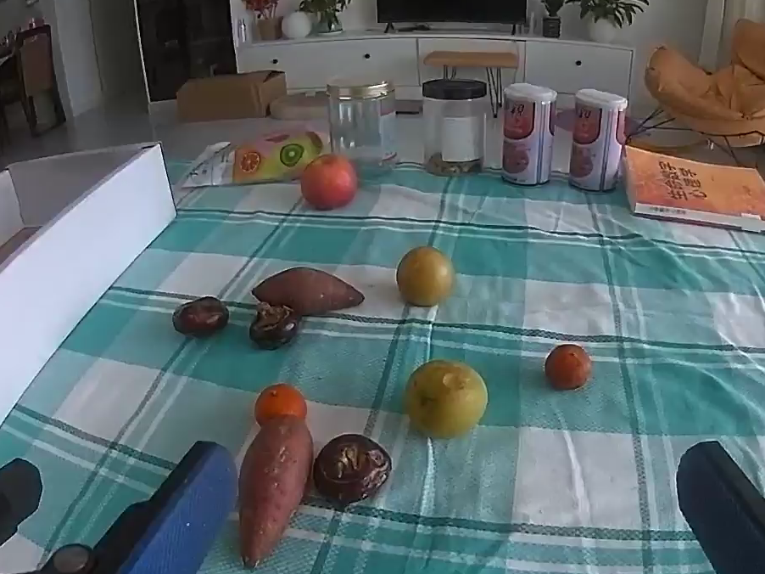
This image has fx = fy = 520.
Suppose you skip the orange book near (665, 187) except when it is nearer the camera than the sweet potato near (274, 471). Do you skip the orange book near (665, 187)?
Yes

If the orange book near (665, 187) and the dark round fruit near (354, 463) swapped places, would the orange book near (665, 187) look smaller to the camera afterward?
No

Working up from the photo's lower edge, would the orange book near (665, 187) be met sooner than the dark round fruit near (354, 463)?
No

If the camera faces along -z, as in OpenGL, which would have the larger z coordinate, the sweet potato near (274, 471) or the red apple near (330, 179)?
The sweet potato

Which side of the sweet potato near (274, 471), right or left as the camera sees it, would you poke so that it slides farther from the orange book near (665, 187)?
Right

Printed on a clear overhead transparency and flipped over, which side of the orange book near (665, 187) would the red apple near (330, 179) show up on, left or right?
Right

